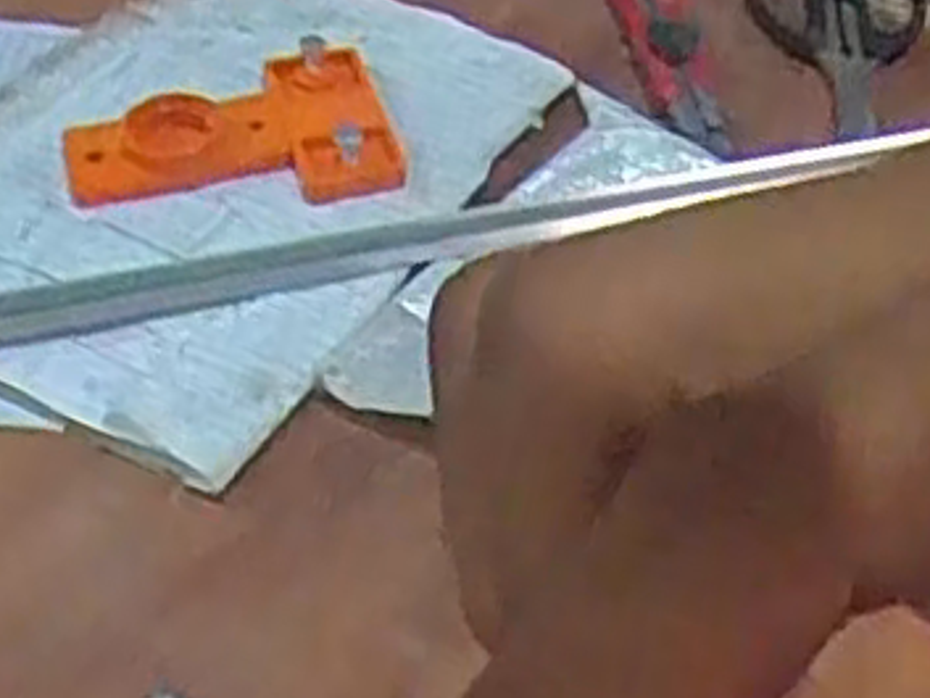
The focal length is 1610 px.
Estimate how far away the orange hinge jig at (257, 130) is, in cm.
60.3
